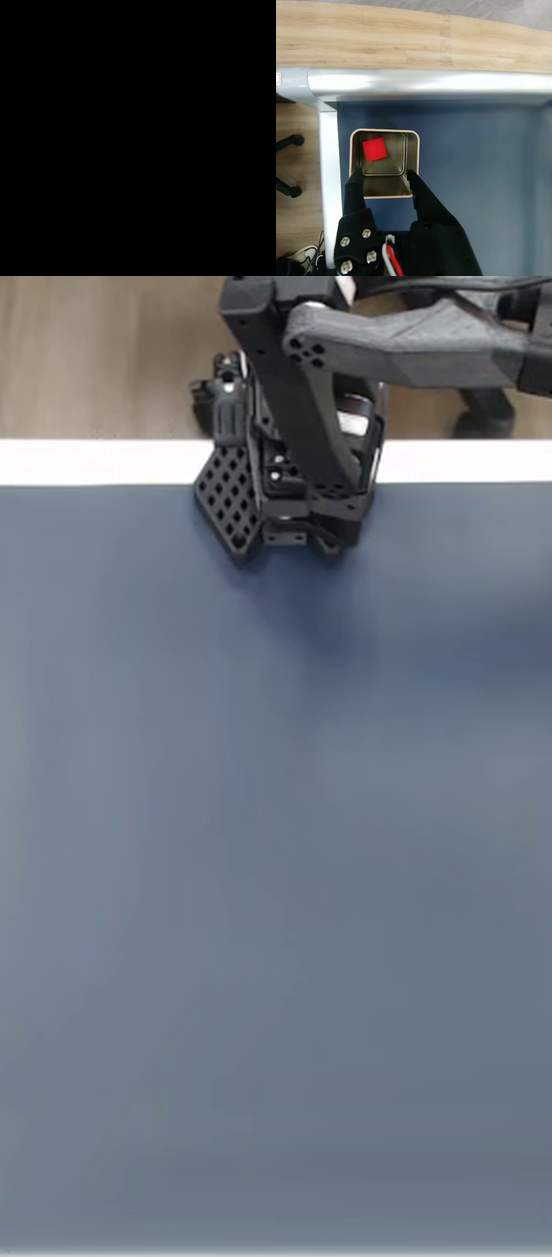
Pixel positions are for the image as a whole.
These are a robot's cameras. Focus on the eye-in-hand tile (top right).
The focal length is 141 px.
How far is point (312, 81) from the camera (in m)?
0.127
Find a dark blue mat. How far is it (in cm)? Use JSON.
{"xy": [482, 173], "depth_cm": 27.1}
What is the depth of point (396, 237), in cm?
8.4
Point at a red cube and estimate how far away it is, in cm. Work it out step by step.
Position in the image: (374, 149)
Edges: (363, 152), (385, 146)
Size in pixels = √((385 − 363)² + (152 − 146)²) = 23 px
Physical size ≈ 3.4 cm
Depth = focal length × physical size / size in pixels = 141 × 3.4 / 23 = 20.8 cm
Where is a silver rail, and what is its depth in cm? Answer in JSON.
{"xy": [330, 173], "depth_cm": 22.4}
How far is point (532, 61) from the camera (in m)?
0.986
